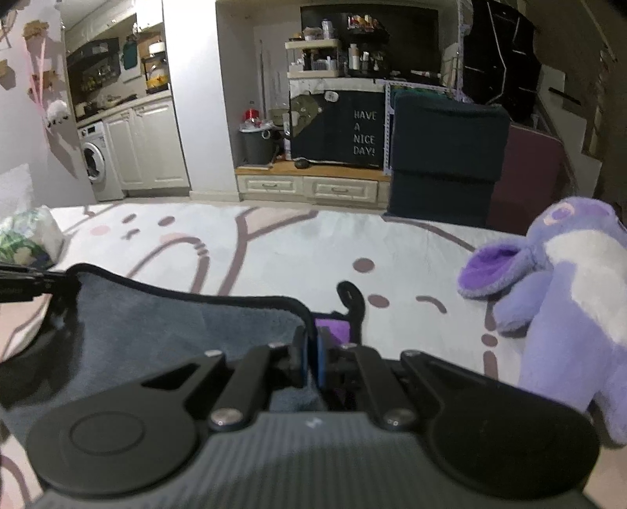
From the viewpoint of this photo, pixel 518,220 is one hundred forty centimetres away.
From where the picture was taken, pixel 96,363 is about sixteen centimetres away.
Pixel 366,184 lies at roughly one hundred seventy-eight centimetres from the camera.
The depth gap between pixel 492,190 and the farther pixel 158,88 is eighty-four centimetres.
